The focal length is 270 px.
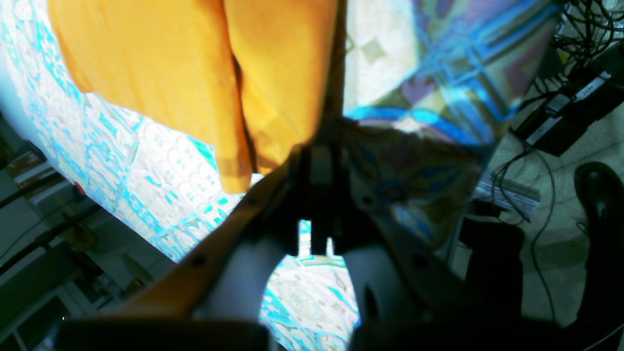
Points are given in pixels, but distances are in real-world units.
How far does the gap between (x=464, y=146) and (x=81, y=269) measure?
2.810m

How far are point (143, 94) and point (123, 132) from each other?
0.120 metres

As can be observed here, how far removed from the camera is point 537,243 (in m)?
0.835

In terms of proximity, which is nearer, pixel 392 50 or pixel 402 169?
pixel 392 50

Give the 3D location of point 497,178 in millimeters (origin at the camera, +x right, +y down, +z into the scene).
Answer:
(551, 2, 801)

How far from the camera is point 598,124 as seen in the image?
611 mm

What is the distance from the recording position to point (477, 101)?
8.7 cm

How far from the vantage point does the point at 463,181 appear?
0.347ft

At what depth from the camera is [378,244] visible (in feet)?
0.236

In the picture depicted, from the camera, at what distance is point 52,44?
0.848 ft

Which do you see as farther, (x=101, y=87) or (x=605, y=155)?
(x=605, y=155)

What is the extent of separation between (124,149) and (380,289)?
34.8 cm

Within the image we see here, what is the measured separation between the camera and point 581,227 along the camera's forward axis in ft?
2.448

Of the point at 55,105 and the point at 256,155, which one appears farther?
the point at 55,105

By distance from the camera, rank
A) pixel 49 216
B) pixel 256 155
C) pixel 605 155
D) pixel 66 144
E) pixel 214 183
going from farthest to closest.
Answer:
1. pixel 49 216
2. pixel 605 155
3. pixel 66 144
4. pixel 214 183
5. pixel 256 155

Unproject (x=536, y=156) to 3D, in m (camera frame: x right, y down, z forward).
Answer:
(0.599, -0.058, 0.714)

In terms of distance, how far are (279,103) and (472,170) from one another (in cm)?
8.4

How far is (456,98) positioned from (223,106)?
10.7 cm

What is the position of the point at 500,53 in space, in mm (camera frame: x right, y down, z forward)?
(54, -37, 77)

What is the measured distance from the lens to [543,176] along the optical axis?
2.395 ft

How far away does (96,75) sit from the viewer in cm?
22.8

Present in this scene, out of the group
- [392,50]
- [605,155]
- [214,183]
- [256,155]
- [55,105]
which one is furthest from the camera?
[605,155]
